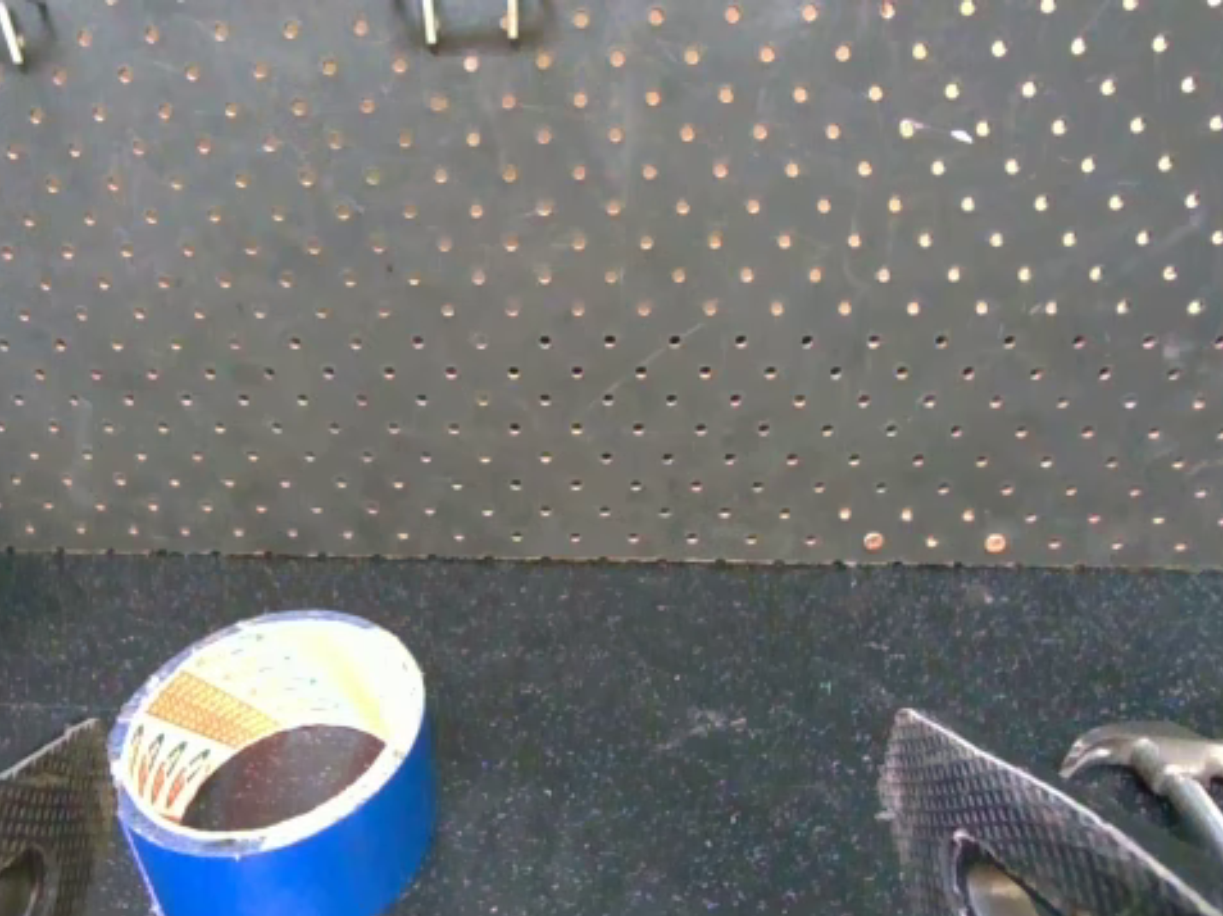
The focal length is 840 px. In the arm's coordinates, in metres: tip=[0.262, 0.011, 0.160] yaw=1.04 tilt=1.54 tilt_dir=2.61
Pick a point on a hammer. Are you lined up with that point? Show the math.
Hammer: at (1167, 760)
Where the gripper would land if it went straight down: below the picture
Offset right in the picture ≈ 0.205 m
Offset up in the picture ≈ 0.113 m
Picture right, in the arm's axes = (cos(yaw), sin(yaw)) = (cos(1.04), sin(1.04)) = (0.506, 0.862)
Picture up, in the arm's axes = (-sin(yaw), cos(yaw)) = (-0.862, 0.506)
Move = offset right * picture right + offset up * picture up = 0.205 * (0.506, 0.862) + 0.113 * (-0.862, 0.506) = (0.006, 0.234) m
New position = tip + move = (0.262, 0.011) + (0.006, 0.234) = (0.268, 0.245) m
Distance to move = sqrt(0.006^2 + 0.234^2) = 0.234 m
Lined up (within 0.02 m)? 0.234 >= 0.02, so no
